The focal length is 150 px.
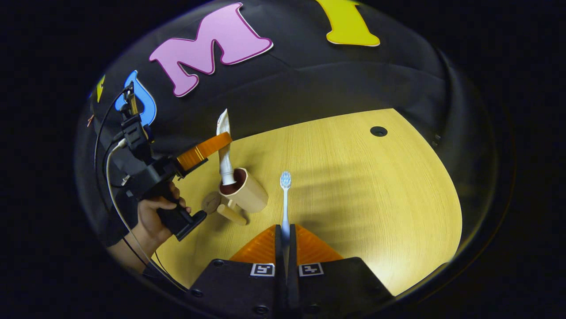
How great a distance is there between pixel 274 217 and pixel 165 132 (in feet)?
2.182

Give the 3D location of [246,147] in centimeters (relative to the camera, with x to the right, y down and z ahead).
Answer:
(-14.7, -7.0, 54.9)

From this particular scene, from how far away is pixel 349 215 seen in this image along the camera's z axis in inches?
9.17

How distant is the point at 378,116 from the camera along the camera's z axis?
1.291ft

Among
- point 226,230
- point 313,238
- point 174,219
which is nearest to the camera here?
point 313,238

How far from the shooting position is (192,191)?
48.8 cm

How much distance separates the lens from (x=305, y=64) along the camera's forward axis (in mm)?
301

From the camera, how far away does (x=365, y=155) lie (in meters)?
0.316

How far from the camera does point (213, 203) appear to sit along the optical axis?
1.278ft

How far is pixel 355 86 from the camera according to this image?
347 millimetres

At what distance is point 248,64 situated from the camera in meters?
0.295

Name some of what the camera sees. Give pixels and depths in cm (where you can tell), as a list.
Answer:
- cup [246,191]: 26.9 cm
- toothbrush [285,199]
- desktop [353,186]: 27.3 cm

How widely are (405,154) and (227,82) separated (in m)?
0.548

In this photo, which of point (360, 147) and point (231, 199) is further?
point (360, 147)

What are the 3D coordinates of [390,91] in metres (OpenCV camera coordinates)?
(0.368, -0.283, 0.326)

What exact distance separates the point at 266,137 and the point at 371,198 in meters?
0.438

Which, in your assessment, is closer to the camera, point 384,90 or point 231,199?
point 231,199

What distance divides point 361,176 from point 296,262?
0.887 ft
